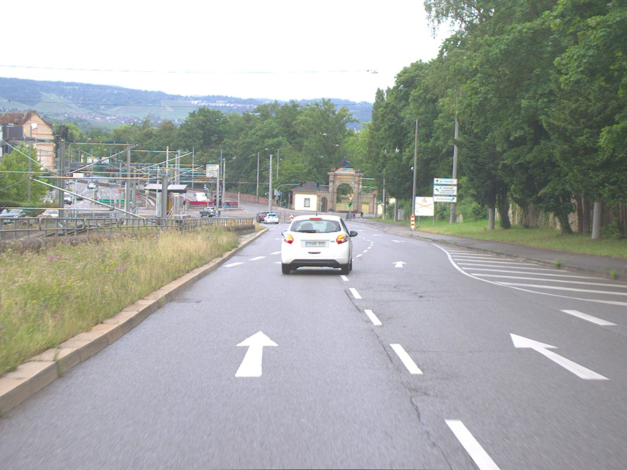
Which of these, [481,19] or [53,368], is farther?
[481,19]

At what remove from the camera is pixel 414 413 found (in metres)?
10.1

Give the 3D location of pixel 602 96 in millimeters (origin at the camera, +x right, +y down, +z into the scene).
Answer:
(10378, -4920, 48066)

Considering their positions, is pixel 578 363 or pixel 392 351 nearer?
pixel 578 363

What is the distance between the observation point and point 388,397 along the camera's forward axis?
1086 centimetres

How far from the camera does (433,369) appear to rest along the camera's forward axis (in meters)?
12.9

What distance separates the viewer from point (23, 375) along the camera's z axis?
10919 mm

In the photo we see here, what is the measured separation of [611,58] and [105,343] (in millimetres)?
26533

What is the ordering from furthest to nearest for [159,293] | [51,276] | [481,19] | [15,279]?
[481,19], [159,293], [51,276], [15,279]

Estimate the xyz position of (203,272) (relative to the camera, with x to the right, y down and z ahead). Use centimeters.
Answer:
(-237, 81, 2897)

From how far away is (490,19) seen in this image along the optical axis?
219ft

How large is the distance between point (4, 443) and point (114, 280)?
36.7 ft

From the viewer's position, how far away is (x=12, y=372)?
10.8 metres

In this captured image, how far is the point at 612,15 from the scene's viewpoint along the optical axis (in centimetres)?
3998

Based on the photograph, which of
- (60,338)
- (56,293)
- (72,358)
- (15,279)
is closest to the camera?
(72,358)

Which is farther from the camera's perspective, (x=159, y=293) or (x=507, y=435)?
(x=159, y=293)

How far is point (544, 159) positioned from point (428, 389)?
178 ft

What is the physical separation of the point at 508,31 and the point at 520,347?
176 ft

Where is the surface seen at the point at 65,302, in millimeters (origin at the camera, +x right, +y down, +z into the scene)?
(-2953, 795, 16000)

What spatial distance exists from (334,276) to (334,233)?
2.01m

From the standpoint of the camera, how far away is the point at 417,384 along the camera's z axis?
11.8 metres

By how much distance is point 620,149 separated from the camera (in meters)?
47.4

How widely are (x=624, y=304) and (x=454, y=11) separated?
49.0m
